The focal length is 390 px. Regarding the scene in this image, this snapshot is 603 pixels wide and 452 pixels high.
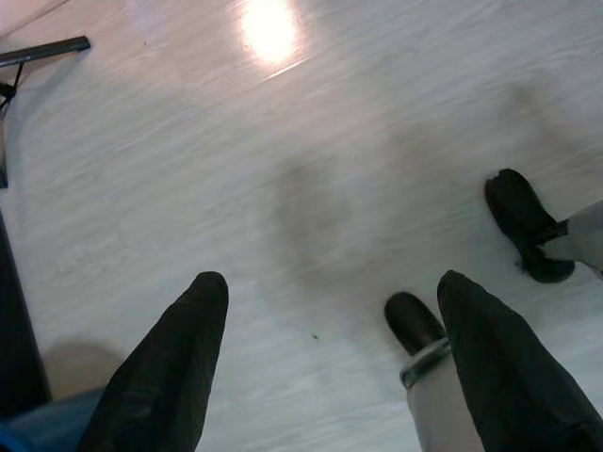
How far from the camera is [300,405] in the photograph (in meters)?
0.621

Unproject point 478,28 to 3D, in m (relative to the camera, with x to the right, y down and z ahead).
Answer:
(0.275, -0.316, 0.612)

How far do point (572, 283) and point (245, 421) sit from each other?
21.51 inches

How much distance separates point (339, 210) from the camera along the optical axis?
2.064 ft

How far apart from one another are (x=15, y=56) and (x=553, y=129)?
0.957 meters

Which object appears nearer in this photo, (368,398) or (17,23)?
(368,398)

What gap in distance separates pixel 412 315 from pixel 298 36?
1.631ft

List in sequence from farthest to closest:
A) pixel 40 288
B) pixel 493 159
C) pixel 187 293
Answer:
1. pixel 40 288
2. pixel 493 159
3. pixel 187 293

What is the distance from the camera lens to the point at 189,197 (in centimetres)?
68.1

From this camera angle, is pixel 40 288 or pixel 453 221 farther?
pixel 40 288

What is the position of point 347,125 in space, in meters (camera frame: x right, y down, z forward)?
(0.069, -0.166, 0.634)

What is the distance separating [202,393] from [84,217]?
2.508 feet

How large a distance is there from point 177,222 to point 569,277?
24.70 inches

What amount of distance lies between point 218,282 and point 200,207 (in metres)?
0.601

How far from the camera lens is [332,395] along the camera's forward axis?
2.005 ft

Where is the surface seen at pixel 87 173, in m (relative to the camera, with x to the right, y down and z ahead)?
(-0.417, -0.102, 0.735)

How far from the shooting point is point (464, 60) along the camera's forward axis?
61.2cm

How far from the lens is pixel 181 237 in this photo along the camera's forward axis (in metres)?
0.681

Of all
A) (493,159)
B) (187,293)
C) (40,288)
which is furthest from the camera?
(40,288)

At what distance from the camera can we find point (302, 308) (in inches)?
24.65

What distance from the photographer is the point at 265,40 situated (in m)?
0.667

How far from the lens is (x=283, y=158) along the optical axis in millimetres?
651
